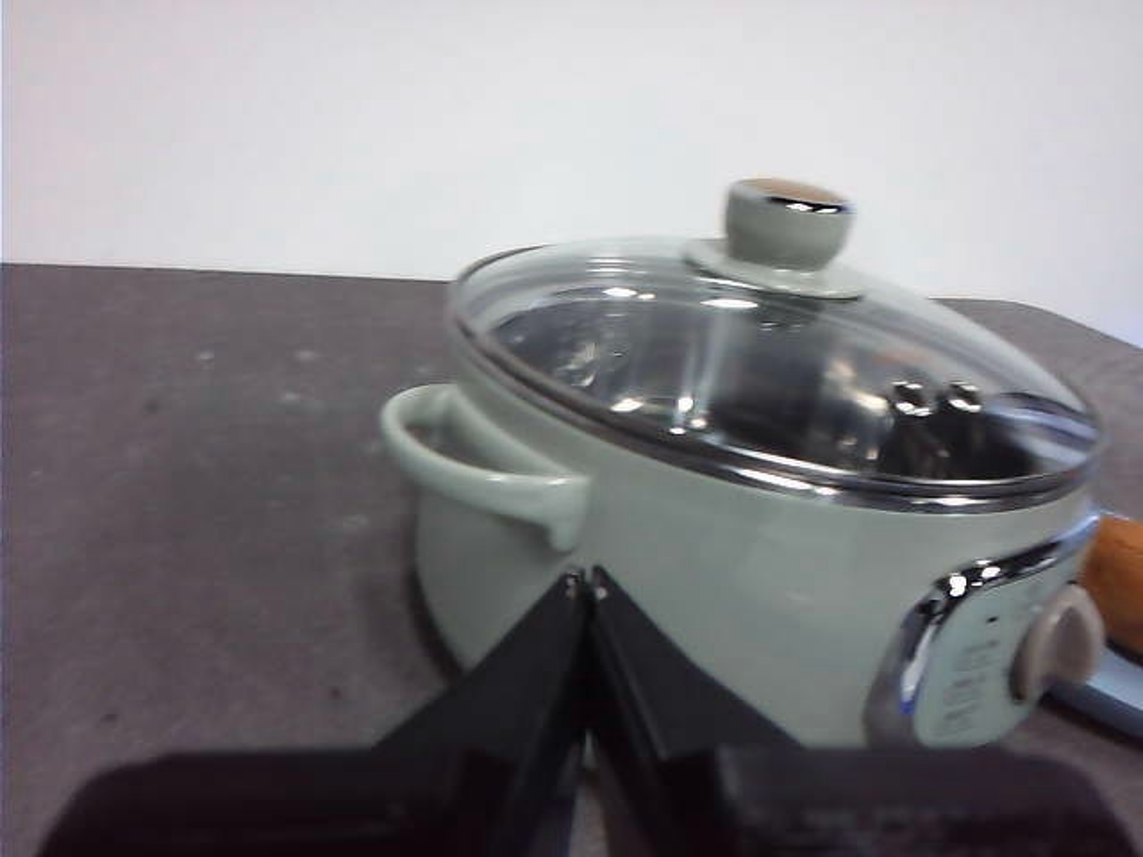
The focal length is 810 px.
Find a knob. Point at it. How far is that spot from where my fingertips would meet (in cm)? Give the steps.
Where the fingertips would meet: pixel (584, 593), depth ≈ 13.3 cm
Knob: pixel (1061, 647), depth ≈ 25.6 cm
Ahead = object depth − fingertip depth = 25.6 − 13.3 = 12.3 cm
Right of the fingertips ≈ 15.0 cm
Down from the fingertips ≈ 4.1 cm
Total distance = √(ahead² + right² + down²) = √(12.3² + 15.0² + 4.1²) = 19.8 cm
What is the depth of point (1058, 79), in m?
0.99
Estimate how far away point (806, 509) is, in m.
0.22
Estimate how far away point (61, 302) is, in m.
0.60
